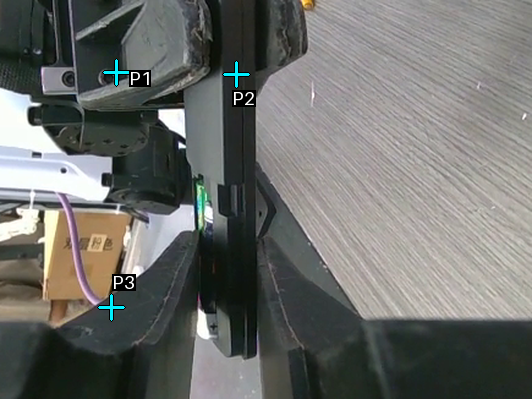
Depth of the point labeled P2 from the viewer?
10.9 centimetres.
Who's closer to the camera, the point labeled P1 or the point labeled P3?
The point labeled P3.
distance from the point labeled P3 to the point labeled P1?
10.5 centimetres.
